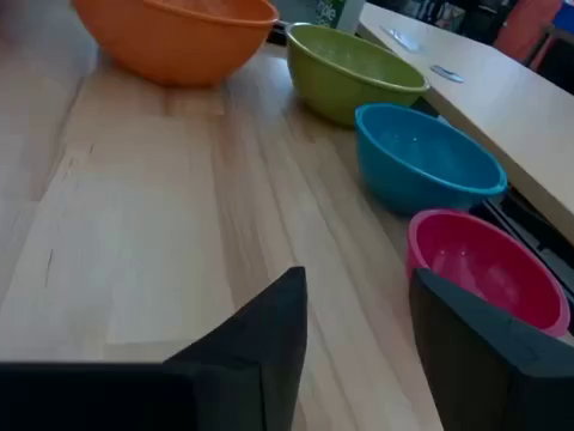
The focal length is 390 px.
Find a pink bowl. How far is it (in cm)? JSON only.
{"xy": [486, 266], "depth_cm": 29.8}
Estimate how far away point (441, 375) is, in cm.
8.3
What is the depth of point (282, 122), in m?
0.442
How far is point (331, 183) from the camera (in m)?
0.372
